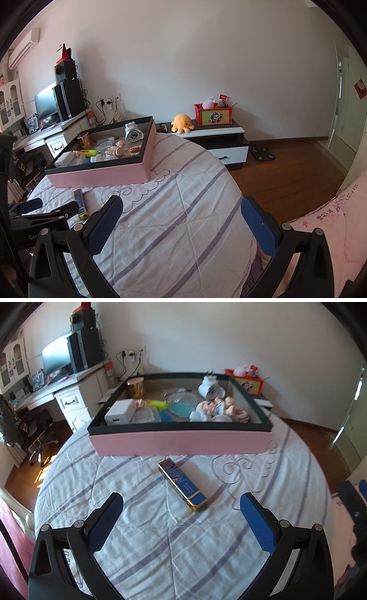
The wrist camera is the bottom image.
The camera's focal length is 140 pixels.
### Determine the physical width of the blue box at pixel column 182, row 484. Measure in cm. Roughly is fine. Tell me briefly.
The true width of the blue box at pixel column 182, row 484 is 2cm.

